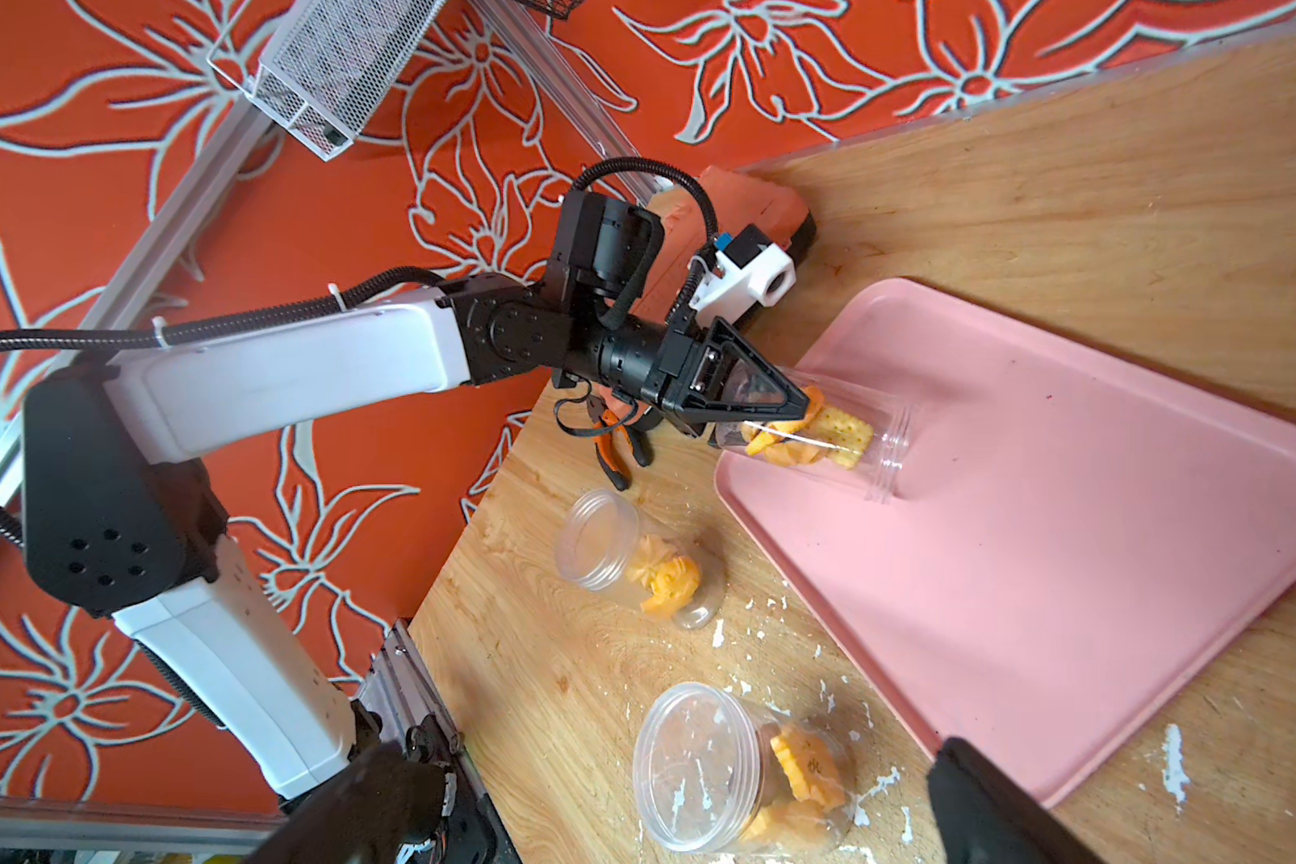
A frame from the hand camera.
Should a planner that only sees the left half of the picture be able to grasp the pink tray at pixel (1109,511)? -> no
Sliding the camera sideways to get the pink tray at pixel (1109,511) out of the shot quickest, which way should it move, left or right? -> left
